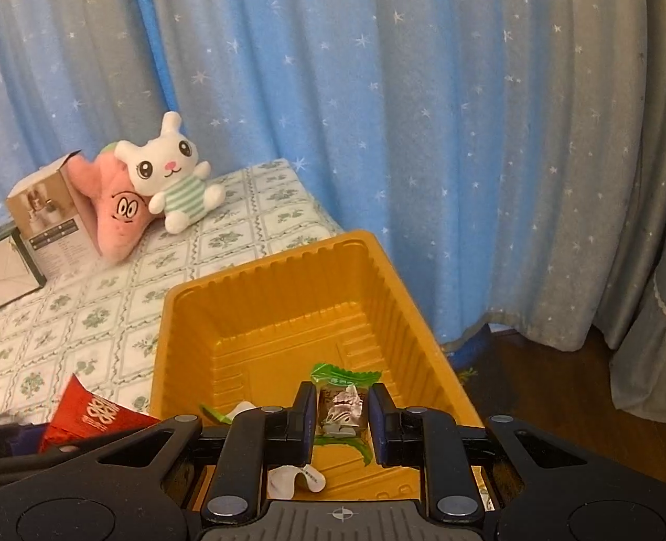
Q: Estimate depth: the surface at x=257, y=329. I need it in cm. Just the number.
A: 39.7
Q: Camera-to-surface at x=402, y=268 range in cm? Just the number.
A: 103.7
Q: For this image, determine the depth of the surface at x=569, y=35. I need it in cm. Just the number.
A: 64.8
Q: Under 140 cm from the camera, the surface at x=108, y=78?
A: yes
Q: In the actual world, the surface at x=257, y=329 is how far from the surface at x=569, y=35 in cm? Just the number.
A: 88.5
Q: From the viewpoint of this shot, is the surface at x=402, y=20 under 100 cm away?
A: yes
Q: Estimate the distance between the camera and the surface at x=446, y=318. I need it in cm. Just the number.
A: 109.0
